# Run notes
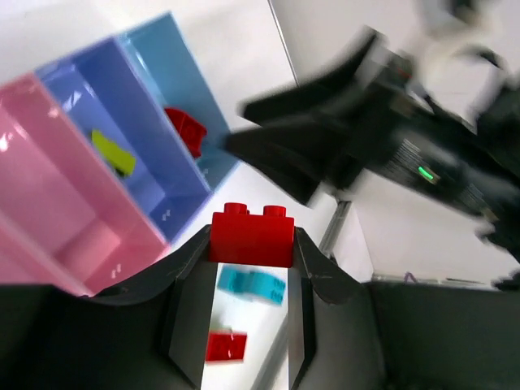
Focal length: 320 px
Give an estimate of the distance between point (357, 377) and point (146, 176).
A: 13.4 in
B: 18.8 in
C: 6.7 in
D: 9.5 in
A
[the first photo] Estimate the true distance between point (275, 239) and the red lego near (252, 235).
0.3 in
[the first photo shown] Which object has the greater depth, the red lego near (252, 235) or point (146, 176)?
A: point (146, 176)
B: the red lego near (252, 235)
A
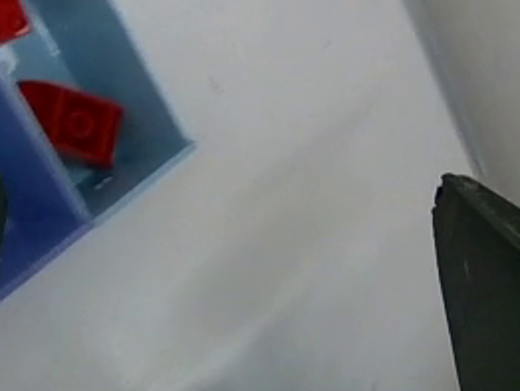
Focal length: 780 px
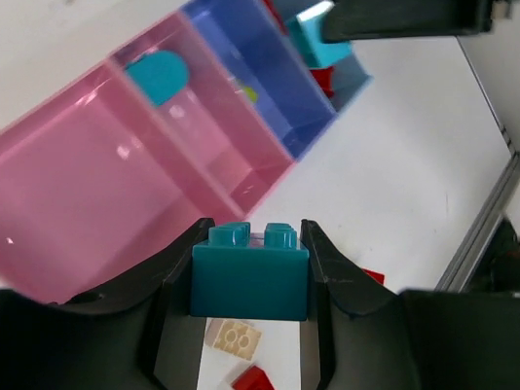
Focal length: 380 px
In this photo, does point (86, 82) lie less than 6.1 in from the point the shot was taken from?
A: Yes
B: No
B
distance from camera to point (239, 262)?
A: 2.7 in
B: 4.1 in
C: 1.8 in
B
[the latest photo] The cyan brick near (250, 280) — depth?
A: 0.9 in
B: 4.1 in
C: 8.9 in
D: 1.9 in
B
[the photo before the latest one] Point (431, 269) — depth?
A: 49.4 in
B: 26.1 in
B
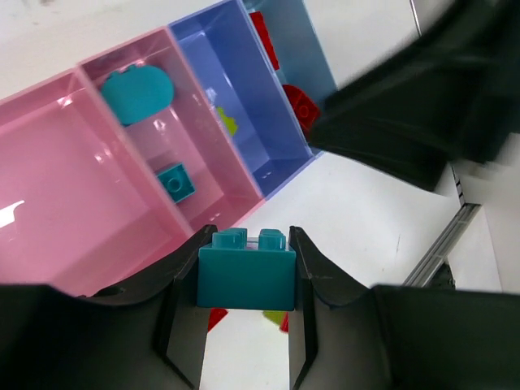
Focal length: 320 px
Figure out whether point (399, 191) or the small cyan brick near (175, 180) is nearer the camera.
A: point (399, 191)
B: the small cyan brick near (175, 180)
B
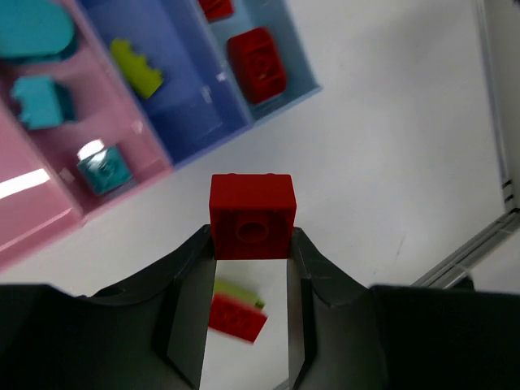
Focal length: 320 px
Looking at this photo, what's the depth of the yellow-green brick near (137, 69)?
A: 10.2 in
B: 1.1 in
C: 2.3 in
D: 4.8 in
A
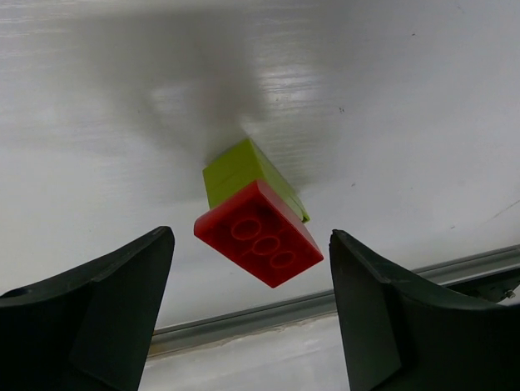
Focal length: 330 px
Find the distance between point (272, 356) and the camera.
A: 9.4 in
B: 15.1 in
B
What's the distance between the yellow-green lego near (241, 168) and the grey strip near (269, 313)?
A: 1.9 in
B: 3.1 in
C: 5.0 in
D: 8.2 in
D
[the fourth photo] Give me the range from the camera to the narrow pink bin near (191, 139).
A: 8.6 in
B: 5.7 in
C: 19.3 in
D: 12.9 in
D
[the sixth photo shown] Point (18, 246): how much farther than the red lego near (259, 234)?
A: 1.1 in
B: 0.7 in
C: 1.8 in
C
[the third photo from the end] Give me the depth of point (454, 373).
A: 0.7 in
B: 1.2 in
B
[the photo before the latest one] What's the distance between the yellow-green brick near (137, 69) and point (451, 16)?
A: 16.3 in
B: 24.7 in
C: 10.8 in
A
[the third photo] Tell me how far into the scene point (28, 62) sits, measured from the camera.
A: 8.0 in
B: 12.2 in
B
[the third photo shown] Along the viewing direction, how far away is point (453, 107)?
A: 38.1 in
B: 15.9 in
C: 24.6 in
C
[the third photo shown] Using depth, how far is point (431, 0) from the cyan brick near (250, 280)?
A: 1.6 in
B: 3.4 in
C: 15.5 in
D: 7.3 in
D
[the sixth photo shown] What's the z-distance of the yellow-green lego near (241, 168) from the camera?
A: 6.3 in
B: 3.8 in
A
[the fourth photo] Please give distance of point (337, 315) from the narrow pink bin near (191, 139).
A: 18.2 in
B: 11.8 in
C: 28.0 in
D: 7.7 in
B
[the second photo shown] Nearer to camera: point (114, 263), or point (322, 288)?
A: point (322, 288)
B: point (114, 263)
B
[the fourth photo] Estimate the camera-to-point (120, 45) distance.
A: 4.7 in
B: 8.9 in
B
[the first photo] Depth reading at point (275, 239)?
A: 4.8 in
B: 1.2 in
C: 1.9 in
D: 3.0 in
A
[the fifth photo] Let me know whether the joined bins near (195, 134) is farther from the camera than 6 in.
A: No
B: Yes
B
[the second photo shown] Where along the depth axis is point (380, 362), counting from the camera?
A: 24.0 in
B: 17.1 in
A
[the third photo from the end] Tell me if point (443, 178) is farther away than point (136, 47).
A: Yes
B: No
B
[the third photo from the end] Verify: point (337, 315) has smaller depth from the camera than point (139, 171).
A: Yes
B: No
A
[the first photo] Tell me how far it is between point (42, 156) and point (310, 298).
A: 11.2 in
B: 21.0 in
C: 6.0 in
A
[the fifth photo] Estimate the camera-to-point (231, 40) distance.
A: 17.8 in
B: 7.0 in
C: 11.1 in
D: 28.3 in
C
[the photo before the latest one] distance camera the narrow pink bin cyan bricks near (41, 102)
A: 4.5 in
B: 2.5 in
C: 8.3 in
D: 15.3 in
C
